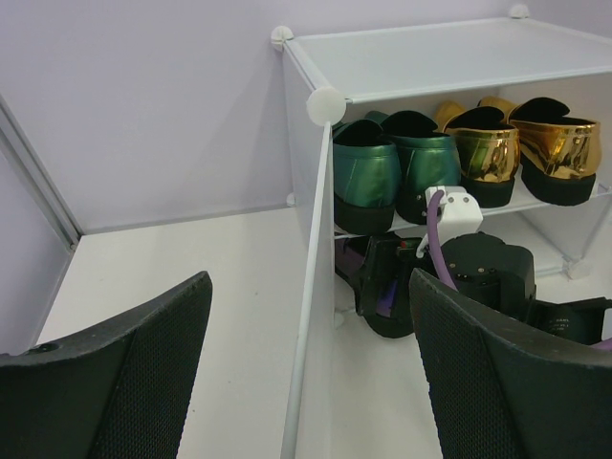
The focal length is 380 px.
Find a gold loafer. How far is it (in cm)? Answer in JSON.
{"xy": [559, 143], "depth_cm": 45.6}
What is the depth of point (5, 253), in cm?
57.8
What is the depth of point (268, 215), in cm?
75.5
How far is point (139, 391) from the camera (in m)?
0.087
